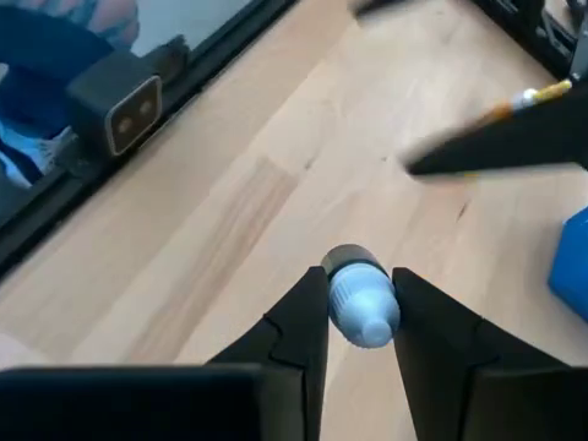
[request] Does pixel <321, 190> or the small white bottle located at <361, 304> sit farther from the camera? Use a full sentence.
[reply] When pixel <321, 190> and the small white bottle located at <361, 304> are compared by camera distance, the farther is pixel <321, 190>.
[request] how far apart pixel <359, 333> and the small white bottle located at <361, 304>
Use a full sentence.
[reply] The small white bottle located at <361, 304> lies at a distance from pixel <359, 333> of about 0.006 m.
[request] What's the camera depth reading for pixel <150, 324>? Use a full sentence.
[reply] The depth of pixel <150, 324> is 0.238 m.
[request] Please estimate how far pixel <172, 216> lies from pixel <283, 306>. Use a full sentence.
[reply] The vector from pixel <172, 216> to pixel <283, 306> has a length of 0.200 m.
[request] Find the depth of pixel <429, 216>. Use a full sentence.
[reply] Looking through the camera, pixel <429, 216> is about 0.337 m away.
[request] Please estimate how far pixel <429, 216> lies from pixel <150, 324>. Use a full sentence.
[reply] The 3D distance between pixel <429, 216> and pixel <150, 324> comes to 0.233 m.
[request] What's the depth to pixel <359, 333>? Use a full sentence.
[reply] The distance from the camera to pixel <359, 333> is 0.085 m.
